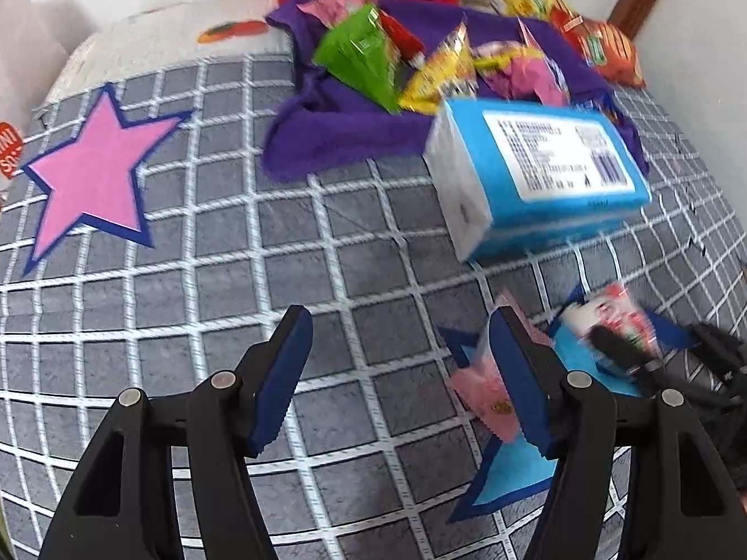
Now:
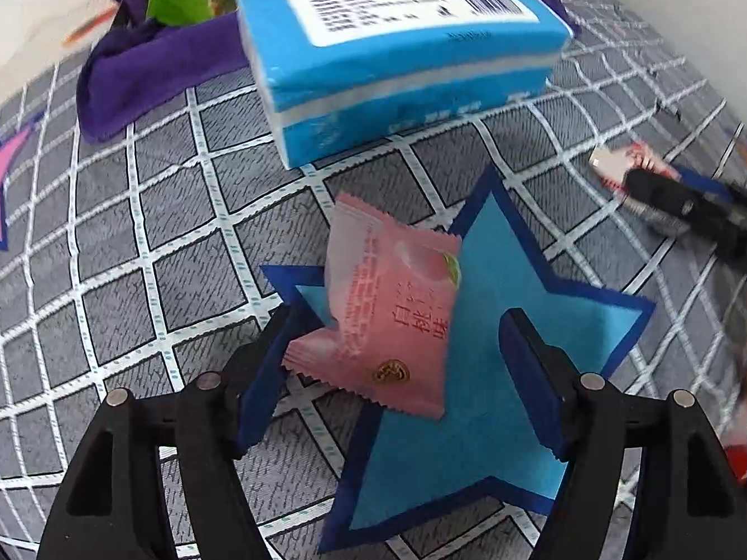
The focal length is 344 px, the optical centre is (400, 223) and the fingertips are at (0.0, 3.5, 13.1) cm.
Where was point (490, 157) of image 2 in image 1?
[579, 277]
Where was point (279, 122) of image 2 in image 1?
[477, 237]
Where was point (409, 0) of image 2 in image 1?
[568, 165]
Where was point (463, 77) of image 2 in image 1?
[581, 223]
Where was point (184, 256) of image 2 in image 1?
[381, 309]
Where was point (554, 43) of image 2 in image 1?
[638, 204]
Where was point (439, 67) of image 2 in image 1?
[573, 217]
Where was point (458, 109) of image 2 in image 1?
[567, 238]
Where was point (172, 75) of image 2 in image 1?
[358, 143]
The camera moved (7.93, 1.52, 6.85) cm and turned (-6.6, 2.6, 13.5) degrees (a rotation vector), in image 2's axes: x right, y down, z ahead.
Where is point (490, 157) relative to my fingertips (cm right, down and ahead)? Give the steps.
Same point in image 1: (579, 277)
Lens distortion: too large to triangulate
Depth by eye ≈ 16.2 cm
Right of the camera ≈ 4.4 cm
Down from the camera ≈ -3.3 cm
Offset = (right, down, depth) - fingertips = (4.4, -3.3, 16.2) - (0.0, 3.5, 13.1) = (4.4, -6.8, 3.1) cm
Between the fingers? no
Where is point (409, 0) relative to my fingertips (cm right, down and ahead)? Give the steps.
Same point in image 1: (568, 165)
Lens distortion: too large to triangulate
Depth by eye ≈ 12.6 cm
Right of the camera ≈ 0.4 cm
Down from the camera ≈ -9.7 cm
Offset = (right, down, depth) - fingertips = (0.4, -9.7, 12.6) - (0.0, 3.5, 13.1) = (0.4, -13.2, -0.5) cm
Between the fingers? no
